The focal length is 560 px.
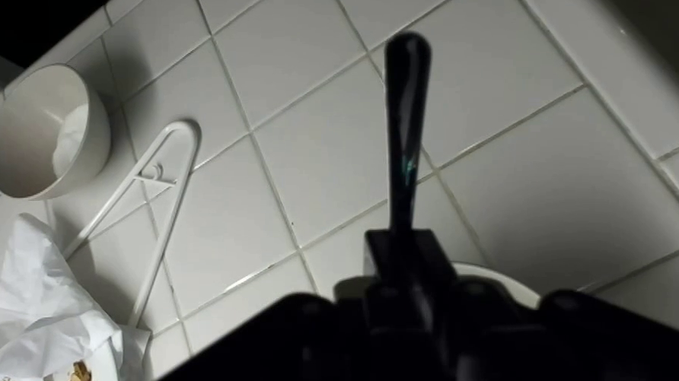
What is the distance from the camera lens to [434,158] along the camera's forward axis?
380mm

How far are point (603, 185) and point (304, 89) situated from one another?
0.22m

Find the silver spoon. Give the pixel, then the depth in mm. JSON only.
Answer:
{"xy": [406, 127], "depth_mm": 165}

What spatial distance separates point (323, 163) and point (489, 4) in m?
0.16

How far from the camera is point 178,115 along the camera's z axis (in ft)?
1.59

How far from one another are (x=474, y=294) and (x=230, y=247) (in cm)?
31.8

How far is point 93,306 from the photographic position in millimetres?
414

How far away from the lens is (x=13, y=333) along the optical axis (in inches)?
16.48

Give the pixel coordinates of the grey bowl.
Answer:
(512, 285)

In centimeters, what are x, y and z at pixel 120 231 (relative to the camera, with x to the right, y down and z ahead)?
(-19.0, 3.6, 47.3)

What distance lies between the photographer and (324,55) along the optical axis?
0.44 m

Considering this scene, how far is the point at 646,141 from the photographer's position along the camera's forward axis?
0.33 m

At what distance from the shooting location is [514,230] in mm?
345

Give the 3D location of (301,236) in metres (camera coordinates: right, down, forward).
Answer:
(-0.028, 0.033, 0.403)

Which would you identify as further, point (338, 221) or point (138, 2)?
point (138, 2)

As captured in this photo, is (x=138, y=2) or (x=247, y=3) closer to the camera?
(x=247, y=3)

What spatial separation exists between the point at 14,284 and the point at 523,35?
0.44 meters

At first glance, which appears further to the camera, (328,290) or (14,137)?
(14,137)

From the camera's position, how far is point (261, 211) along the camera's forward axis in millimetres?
423
